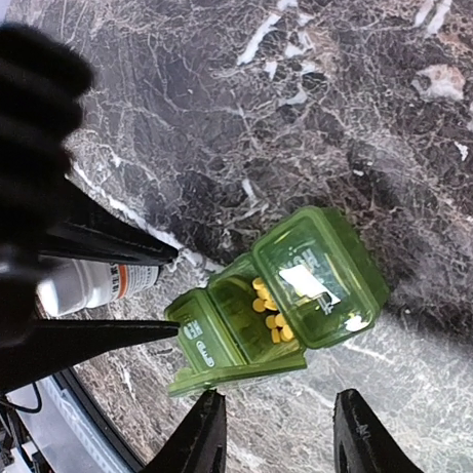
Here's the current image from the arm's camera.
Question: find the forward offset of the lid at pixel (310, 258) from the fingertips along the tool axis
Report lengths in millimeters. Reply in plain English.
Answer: Depth-wise, along the approach, the lid at pixel (310, 258) lies in front of the fingers by 26 millimeters.

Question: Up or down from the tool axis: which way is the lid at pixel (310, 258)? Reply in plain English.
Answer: In the end effector's frame, pointing straight at the lid at pixel (310, 258) requires the gripper to move up.

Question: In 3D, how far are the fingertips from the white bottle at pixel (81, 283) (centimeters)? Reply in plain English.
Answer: From the end effector fingertips to the white bottle at pixel (81, 283) it is 10 centimeters.

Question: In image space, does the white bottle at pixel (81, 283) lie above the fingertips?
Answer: Yes.

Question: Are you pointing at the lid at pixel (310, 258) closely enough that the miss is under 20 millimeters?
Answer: No.

